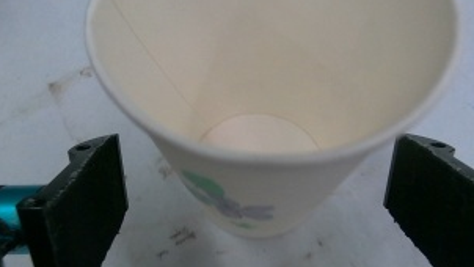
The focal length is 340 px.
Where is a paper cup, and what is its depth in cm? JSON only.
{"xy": [273, 87], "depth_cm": 13.2}
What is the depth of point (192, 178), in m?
0.076
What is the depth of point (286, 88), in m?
0.130
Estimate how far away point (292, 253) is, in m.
0.123
